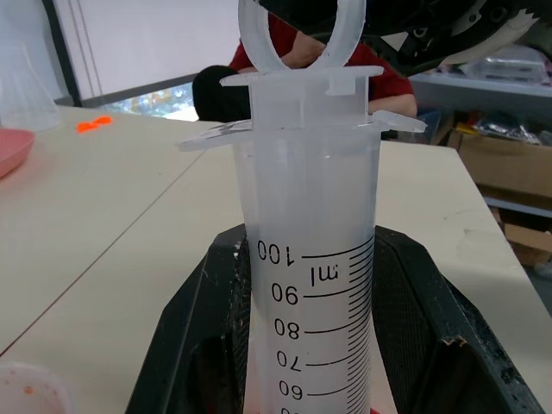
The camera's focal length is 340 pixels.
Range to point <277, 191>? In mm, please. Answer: Point <277, 191> sits about 76 millimetres away.
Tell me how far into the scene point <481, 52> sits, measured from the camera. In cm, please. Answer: 14.5 centimetres or so.
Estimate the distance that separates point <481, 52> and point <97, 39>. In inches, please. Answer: Roughly 41.2 inches.
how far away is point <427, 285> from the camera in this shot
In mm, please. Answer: Somewhere near 65 millimetres.
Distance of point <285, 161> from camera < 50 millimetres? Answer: No
